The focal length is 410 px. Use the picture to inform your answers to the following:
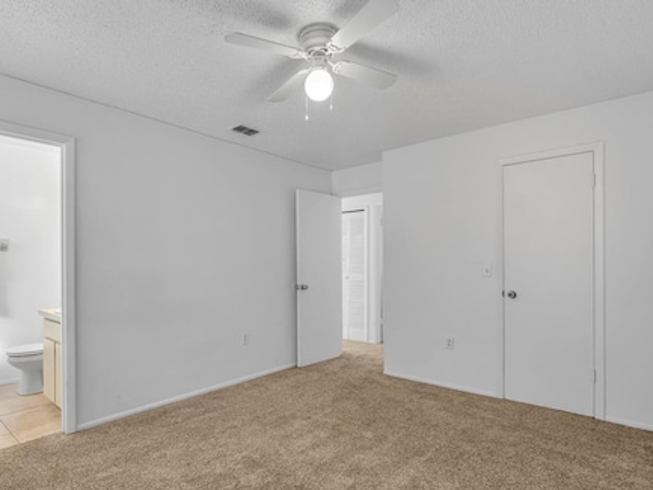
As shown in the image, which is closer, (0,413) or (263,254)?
(0,413)

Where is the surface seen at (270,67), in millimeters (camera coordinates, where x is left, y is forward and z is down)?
(352, 2482, -1068)

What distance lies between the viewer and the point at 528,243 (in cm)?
364

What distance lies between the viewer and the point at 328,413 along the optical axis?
10.4 ft

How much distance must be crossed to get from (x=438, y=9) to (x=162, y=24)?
134 cm

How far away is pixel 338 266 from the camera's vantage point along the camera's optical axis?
522 cm

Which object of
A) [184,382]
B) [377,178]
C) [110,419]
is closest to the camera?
[110,419]

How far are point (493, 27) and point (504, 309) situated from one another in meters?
2.35

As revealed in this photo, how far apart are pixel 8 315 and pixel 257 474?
3.37 metres

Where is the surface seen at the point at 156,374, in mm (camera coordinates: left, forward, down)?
(1424, 3206, 1078)

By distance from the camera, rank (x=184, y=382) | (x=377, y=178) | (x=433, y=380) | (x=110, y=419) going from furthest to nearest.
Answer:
(x=377, y=178), (x=433, y=380), (x=184, y=382), (x=110, y=419)

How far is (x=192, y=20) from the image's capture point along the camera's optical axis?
6.52 ft

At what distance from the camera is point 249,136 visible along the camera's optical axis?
12.6 feet

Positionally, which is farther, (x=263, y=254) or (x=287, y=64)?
(x=263, y=254)

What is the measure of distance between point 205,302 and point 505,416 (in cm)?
264

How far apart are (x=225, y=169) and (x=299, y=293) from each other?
161 centimetres

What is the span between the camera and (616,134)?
330 cm

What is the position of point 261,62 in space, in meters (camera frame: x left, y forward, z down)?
(0.40, 2.42, -1.07)

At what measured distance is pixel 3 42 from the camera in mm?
2068

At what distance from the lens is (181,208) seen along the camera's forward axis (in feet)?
11.5

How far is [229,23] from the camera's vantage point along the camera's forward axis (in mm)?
2036

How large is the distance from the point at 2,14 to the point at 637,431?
179 inches

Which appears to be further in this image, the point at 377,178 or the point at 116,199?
the point at 377,178
